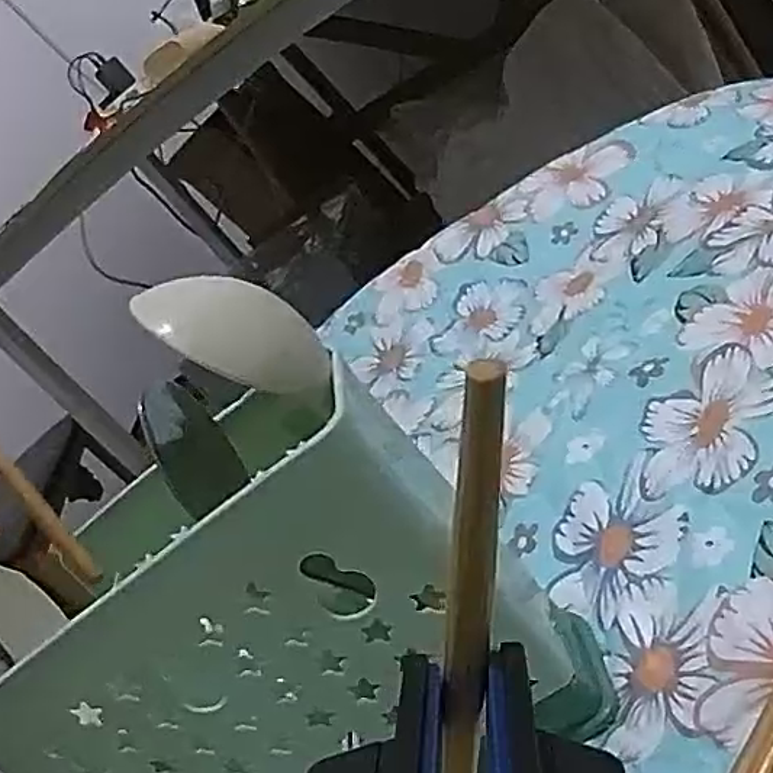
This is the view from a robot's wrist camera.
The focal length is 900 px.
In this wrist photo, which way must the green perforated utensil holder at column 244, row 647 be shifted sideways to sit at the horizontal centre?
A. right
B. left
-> A
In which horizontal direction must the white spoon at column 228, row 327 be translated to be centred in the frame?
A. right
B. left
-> A
